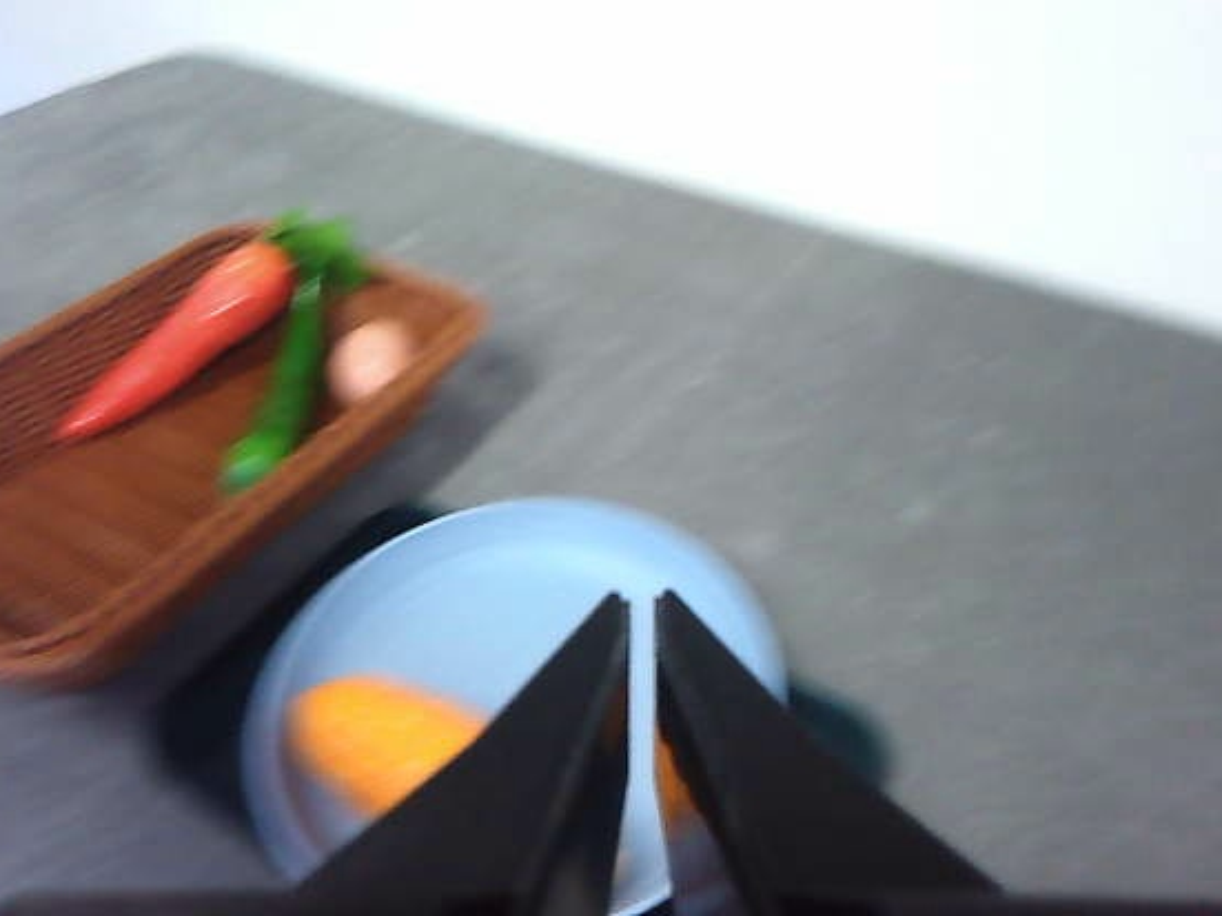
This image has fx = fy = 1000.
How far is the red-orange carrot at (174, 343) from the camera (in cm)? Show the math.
True size ≈ 15.3 cm
Opposite edges: (56, 436), (287, 256)
Size in the image = √((287 - 56)² + (436 - 256)²) = 293 px
Depth = focal length × true size / size in the image = 1000 × 15.3 / 293 = 52.2 cm
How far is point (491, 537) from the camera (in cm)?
47.6
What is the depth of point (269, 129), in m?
0.893
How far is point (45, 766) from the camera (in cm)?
39.2
